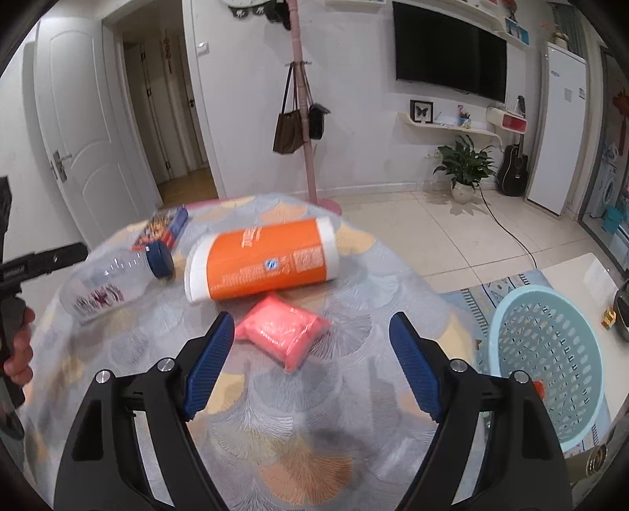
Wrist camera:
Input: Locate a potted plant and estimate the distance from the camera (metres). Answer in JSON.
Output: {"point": [464, 165], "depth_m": 1.42}
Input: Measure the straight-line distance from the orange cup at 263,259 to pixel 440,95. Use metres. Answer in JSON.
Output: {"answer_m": 1.92}
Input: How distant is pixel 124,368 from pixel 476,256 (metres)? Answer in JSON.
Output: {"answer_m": 1.58}
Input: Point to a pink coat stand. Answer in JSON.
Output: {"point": [302, 117]}
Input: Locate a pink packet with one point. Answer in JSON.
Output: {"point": [283, 330]}
